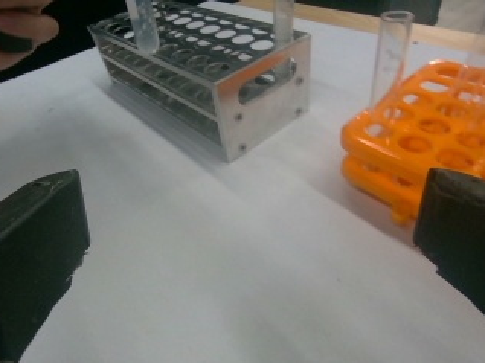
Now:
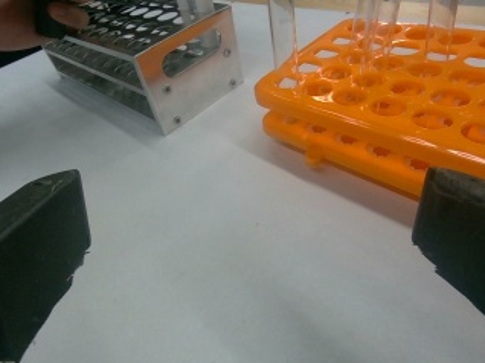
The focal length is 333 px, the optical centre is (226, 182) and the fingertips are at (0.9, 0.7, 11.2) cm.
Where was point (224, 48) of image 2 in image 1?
[298, 76]
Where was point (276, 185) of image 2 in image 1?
[356, 236]
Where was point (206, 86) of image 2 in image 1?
[274, 113]
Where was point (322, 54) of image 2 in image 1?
[410, 98]
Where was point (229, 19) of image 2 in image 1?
[307, 47]
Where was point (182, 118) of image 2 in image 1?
[247, 145]
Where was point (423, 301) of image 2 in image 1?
out of view
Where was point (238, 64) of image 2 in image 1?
[307, 92]
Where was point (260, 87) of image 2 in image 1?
[347, 132]
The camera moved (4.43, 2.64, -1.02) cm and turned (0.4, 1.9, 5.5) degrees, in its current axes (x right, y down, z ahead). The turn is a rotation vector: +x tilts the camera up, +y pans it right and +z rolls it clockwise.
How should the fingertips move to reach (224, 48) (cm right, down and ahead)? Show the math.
Same point in image 1: (298, 76)
Lens distortion: small
With the camera's turn undone = (298, 76) rotated by (-0.4, -1.9, -5.5) degrees = (276, 73)
Disparity in x = 276 - 224 = 52 px
Pixels from centre = 276 - 226 = 50 px
Depth = (focal length × move right - pixels from centre × move ahead) / disparity = (333 × 4.43 - 50 × (-1.02)) / 52 = (1475.19 - (-51)) / 52 = 1526.19 / 52 = 29.3 cm
Right of the camera ≈ -0.2 cm
Down from the camera ≈ -12.0 cm
Offset = (right, down, depth) - fingertips = (-0.2, -12.0, 29.3) - (0.9, 0.7, 11.2) = (-1.1, -12.7, 18.1) cm
Between the fingers? no
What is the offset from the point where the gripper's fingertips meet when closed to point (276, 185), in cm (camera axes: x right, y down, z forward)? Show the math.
Same point in image 1: (356, 236)
Lens distortion: small
With the camera's turn undone = (356, 236) rotated by (-0.4, -1.9, -5.5) degrees = (348, 226)
Disparity in x = 348 - 276 = 72 px
Pixels from centre = 348 - 226 = 122 px
Depth = (focal length × move right - pixels from centre × move ahead) / disparity = (333 × 4.43 - 122 × (-1.02)) / 72 = (1475.19 - (-124.44)) / 72 = 1599.63 / 72 = 22.2 cm
Right of the camera = (x - centre x) × depth / focal length = (276 - 226) × 22.2 / 333 = 3.3 cm
Down from the camera = (y - centre y) × depth / focal length = (185 - 182) × 22.2 / 333 = 0.2 cm
Offset = (right, down, depth) - fingertips = (3.3, 0.2, 22.2) - (0.9, 0.7, 11.2) = (2.4, -0.5, 11.0) cm
Between the fingers? no
